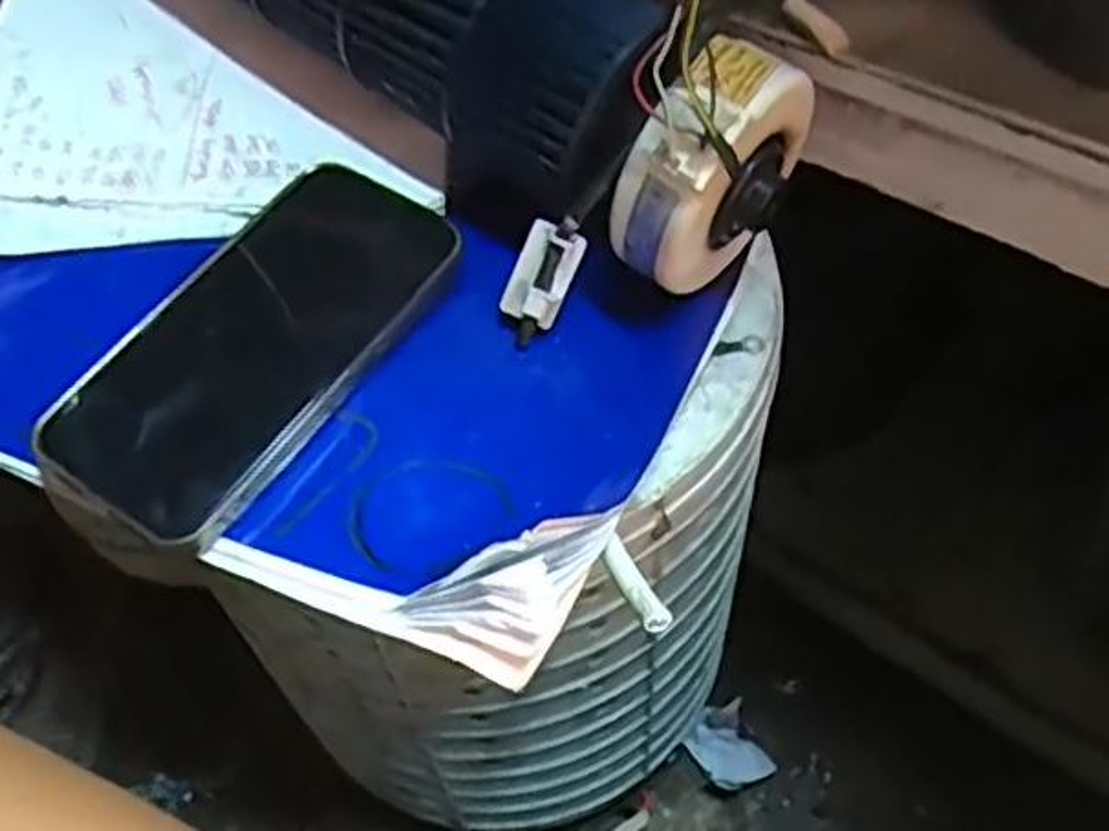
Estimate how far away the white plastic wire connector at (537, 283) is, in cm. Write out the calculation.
Edges: (571, 219), (516, 346)
True size across the line of sight ≈ 5.2 cm
Apparent size = √((571 - 516)² + (346 - 219)²) = 138 px
Focal length ≈ 1040 px
Distance from the camera = focal length · true size / apparent size = 1040 · 5.2 / 138 = 39.2 cm
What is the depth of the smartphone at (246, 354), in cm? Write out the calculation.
Edges: (90, 505), (402, 196)
True size across the line of sight ≈ 16.1 cm
Apparent size = √((402 - 90)² + (505 - 196)²) = 439 px
Distance from the camera = focal length · true size / apparent size = 1040 · 16.1 / 439 = 38.1 cm
